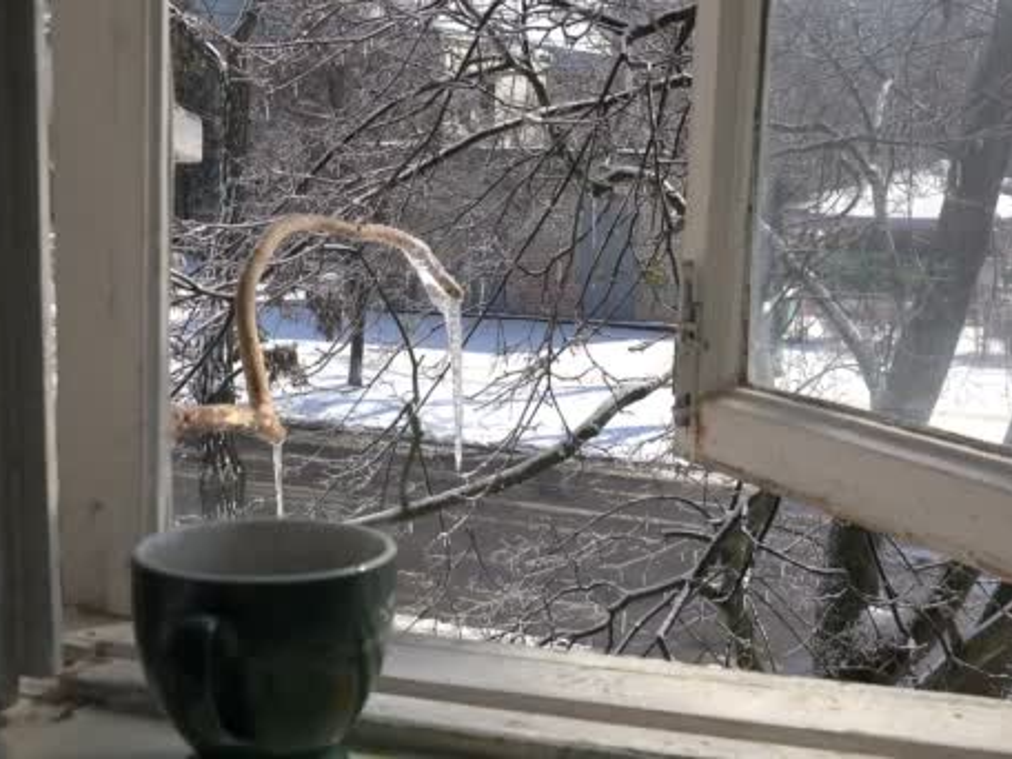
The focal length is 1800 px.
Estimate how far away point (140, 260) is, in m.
0.772
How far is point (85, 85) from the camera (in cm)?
77.2
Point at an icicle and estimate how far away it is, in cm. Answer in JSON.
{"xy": [451, 329], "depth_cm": 106.5}
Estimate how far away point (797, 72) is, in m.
0.764
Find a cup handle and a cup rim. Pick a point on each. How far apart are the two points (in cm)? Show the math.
Cup handle: pixel (207, 653), depth: about 58.6 cm
Cup rim: pixel (271, 578), depth: about 59.2 cm
Offset across the image: about 3.1 cm
Depth offset = 59.2 - 58.6 = 0.6 cm
Straight-line distance = sqrt(offset across the image^2 + depth offset^2) = sqrt(3.1^2 + 0.6^2) = 3.2 cm
